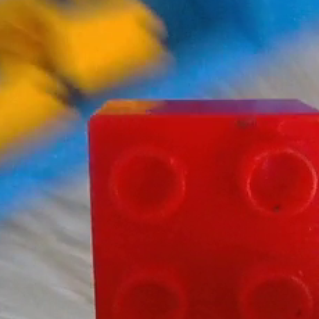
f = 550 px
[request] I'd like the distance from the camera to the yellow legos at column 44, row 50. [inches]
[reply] 9.7 inches
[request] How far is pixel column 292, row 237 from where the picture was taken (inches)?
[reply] 2.5 inches
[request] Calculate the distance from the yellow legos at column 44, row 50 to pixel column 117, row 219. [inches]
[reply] 7.7 inches
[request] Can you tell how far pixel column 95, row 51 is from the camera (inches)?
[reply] 9.3 inches
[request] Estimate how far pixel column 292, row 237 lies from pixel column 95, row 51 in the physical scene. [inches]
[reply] 7.4 inches
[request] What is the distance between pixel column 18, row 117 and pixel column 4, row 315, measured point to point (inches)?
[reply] 3.8 inches
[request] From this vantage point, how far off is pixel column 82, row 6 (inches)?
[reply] 9.6 inches
